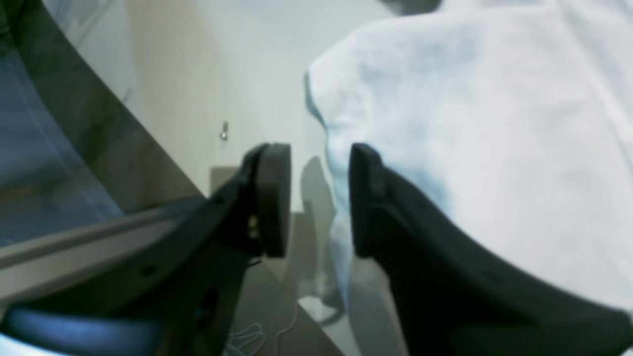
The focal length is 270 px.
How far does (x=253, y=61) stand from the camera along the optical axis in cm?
18.2

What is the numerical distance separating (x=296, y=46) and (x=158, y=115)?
13.1 centimetres

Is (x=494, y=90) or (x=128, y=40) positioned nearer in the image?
(x=494, y=90)

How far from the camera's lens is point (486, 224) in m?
0.13

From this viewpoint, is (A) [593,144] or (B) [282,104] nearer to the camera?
(A) [593,144]

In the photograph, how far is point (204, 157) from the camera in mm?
205

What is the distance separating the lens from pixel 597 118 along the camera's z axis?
0.399ft

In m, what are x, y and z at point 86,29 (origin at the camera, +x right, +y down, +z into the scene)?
(-0.211, -0.136, 0.244)

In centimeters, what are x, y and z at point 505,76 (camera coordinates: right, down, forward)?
(8.5, -4.6, 12.2)

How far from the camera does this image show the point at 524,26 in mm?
125

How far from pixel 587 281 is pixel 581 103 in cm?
8.4

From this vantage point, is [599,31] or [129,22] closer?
[599,31]

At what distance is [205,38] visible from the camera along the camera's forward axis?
0.640 feet

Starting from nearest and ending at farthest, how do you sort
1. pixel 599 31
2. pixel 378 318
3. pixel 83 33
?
pixel 599 31 → pixel 378 318 → pixel 83 33

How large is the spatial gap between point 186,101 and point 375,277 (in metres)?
0.18

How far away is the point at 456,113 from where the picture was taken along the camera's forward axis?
126 millimetres

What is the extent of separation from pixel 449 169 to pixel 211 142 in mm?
161

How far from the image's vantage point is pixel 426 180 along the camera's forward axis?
0.13 m

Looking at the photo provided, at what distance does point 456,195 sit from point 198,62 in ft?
0.64

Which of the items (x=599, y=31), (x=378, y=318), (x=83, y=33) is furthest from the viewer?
(x=83, y=33)

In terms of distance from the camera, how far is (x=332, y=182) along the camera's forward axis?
17.0 centimetres

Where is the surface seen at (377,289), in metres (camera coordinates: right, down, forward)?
(0.037, 0.068, 0.166)

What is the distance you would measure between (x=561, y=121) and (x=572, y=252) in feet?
0.21
